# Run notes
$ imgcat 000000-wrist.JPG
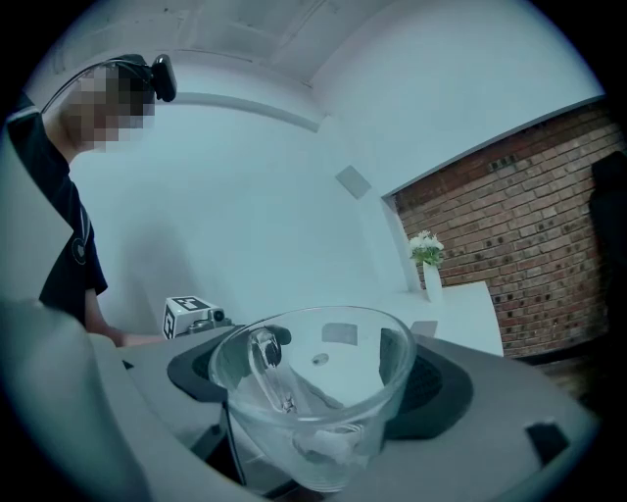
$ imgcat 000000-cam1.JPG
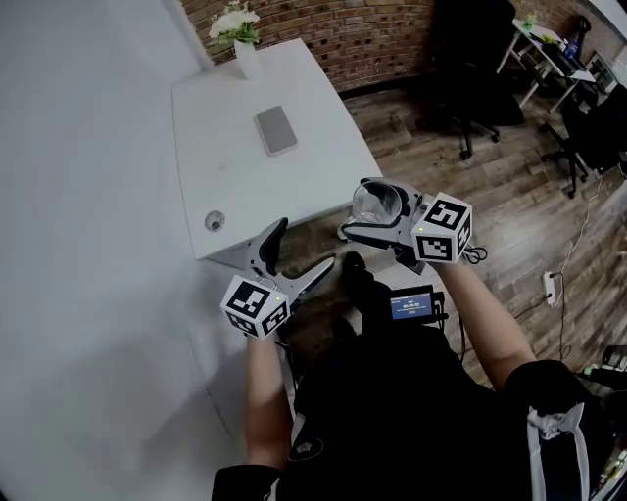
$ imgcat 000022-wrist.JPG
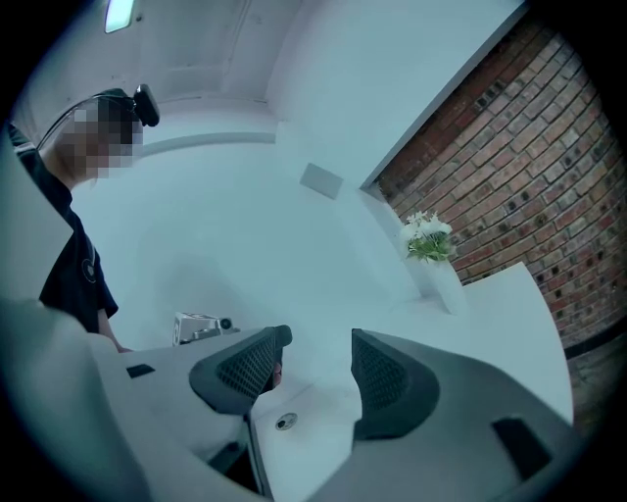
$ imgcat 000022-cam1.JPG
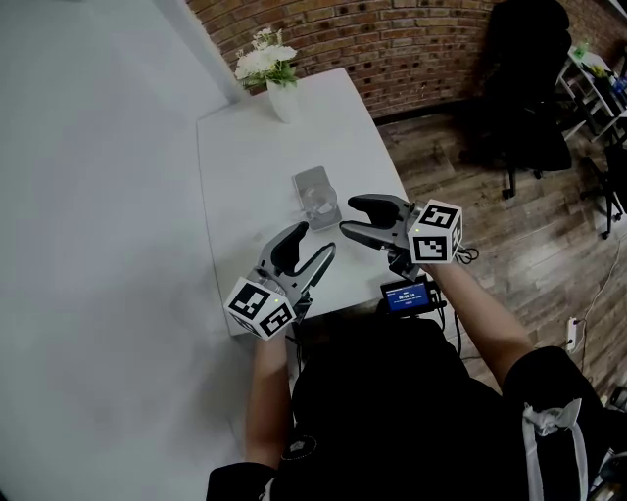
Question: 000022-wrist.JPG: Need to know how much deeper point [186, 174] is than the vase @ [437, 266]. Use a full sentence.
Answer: Point [186, 174] is farther from the camera than the vase @ [437, 266] by 0.232 m.

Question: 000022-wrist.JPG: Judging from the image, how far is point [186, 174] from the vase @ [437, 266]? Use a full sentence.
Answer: The distance separating point [186, 174] and the vase @ [437, 266] is roughly 1.106 m.

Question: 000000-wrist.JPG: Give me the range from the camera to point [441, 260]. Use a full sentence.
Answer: Measured from the camera, point [441, 260] is 0.528 m away.

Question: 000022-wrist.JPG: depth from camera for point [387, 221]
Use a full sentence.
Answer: Measured from the camera, point [387, 221] is 0.701 m away.

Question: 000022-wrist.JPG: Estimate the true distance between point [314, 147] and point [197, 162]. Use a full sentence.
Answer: The direct distance between point [314, 147] and point [197, 162] works out to 0.688 m.

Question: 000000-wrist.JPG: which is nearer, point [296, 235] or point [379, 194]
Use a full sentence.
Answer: Between point [379, 194] and point [296, 235], the nearer to the camera turns out to be point [296, 235].

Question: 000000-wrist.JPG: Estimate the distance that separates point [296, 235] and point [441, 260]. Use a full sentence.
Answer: The distance of point [296, 235] from point [441, 260] is about 0.657 m.

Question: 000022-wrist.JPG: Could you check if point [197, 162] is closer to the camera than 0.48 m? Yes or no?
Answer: no

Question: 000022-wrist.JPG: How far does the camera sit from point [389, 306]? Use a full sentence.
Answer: The image puts point [389, 306] at a depth of 0.678 m.

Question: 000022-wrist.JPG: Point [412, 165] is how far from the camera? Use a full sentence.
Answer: The image puts point [412, 165] at a depth of 0.596 m.

